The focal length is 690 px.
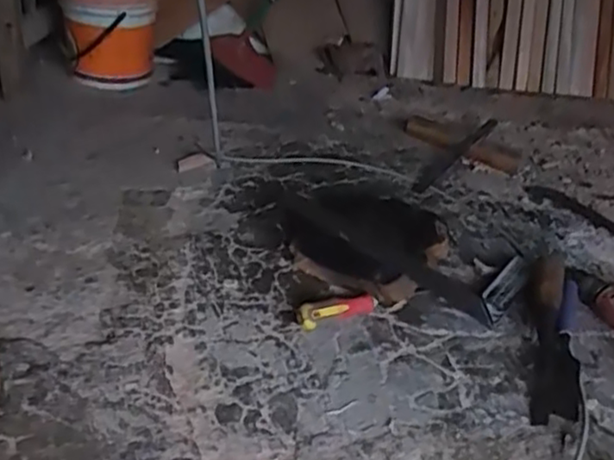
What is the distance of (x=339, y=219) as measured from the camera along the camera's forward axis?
1.046 metres

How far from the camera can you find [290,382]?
781 mm

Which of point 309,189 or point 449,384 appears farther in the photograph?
point 309,189

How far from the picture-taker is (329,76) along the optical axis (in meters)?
1.617

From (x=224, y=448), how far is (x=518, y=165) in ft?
2.843

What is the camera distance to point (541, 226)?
3.773ft

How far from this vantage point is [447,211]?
3.766 feet

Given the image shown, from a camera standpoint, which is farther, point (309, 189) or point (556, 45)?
point (556, 45)

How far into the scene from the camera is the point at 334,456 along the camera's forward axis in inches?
27.39

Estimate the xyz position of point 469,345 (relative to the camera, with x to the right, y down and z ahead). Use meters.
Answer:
(0.203, 0.144, 0.863)

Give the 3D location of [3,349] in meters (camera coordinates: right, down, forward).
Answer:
(-0.333, 0.131, 0.748)

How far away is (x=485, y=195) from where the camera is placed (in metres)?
1.218

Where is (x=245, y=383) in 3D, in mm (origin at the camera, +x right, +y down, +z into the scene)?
(-69, 173, 773)

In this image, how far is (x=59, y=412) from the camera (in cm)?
68.8

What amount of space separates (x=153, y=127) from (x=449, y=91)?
71.9 centimetres

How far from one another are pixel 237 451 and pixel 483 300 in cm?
41.1

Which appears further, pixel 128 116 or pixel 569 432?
pixel 128 116

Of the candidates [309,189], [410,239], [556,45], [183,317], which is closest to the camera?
[183,317]

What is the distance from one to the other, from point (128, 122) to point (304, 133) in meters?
0.347

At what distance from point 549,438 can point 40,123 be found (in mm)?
959

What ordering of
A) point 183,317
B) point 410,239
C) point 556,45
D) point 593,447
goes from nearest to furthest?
point 593,447
point 183,317
point 410,239
point 556,45

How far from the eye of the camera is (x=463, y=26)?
5.489ft

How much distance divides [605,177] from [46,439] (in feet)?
3.655
